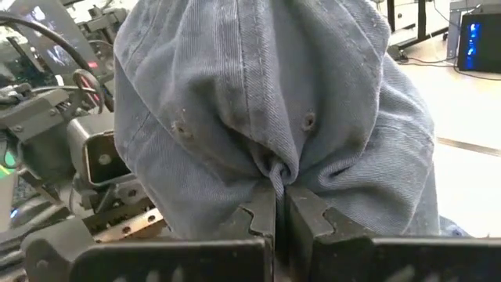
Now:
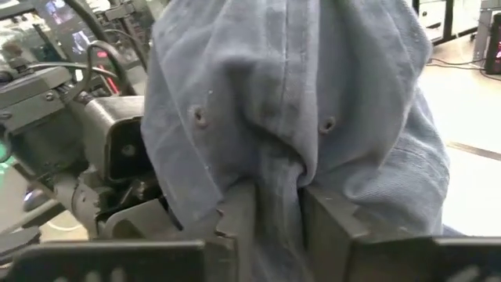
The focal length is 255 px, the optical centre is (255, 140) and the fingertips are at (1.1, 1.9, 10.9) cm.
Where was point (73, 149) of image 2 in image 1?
[67, 157]
